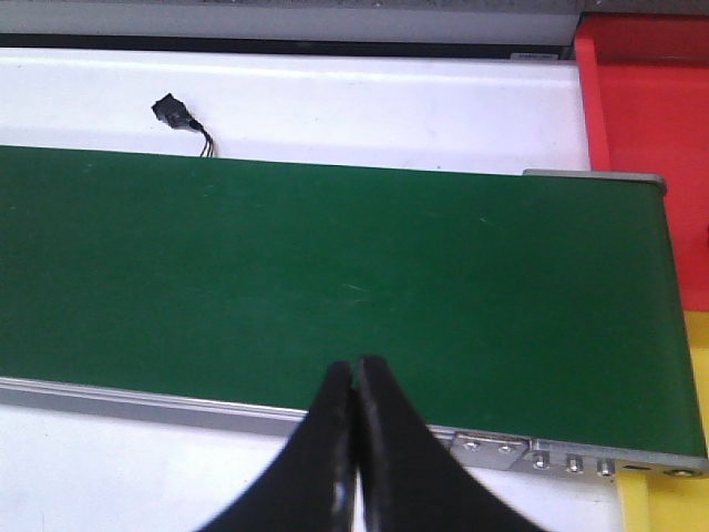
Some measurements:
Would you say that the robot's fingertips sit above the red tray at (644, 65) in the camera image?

No.

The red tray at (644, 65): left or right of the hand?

For the red tray at (644, 65), it's right.

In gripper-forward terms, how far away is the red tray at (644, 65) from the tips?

The red tray at (644, 65) is 365 millimetres ahead.

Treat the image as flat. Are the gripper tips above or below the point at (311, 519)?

In the image, the gripper tips are above the point at (311, 519).

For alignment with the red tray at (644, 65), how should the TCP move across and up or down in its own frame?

The gripper should go 227 millimetres to the right and 57 millimetres up.

